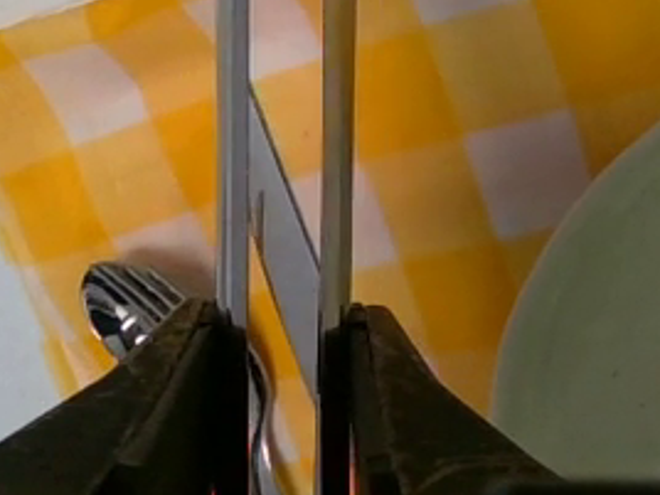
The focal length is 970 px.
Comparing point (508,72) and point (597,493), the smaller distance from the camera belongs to point (597,493).
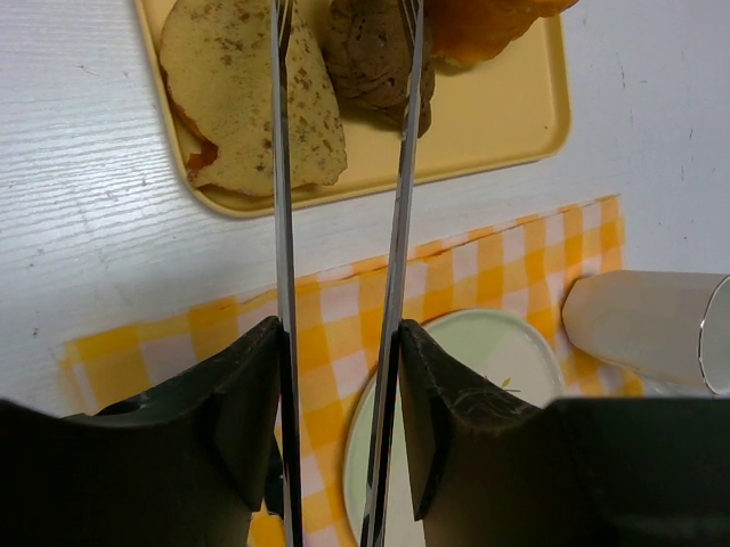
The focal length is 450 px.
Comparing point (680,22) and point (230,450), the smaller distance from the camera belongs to point (230,450).
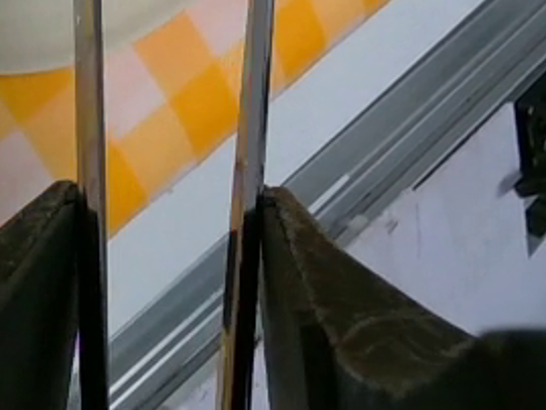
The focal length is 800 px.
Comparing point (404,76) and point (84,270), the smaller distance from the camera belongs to point (84,270).
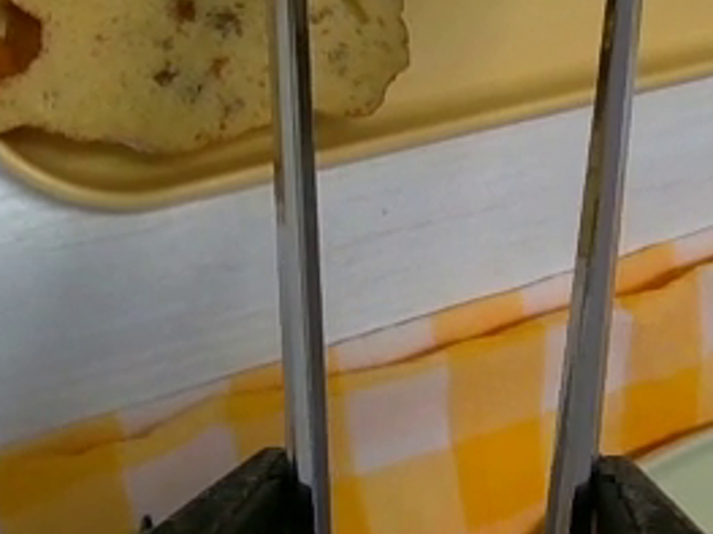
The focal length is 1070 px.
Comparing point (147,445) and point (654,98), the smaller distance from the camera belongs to point (147,445).
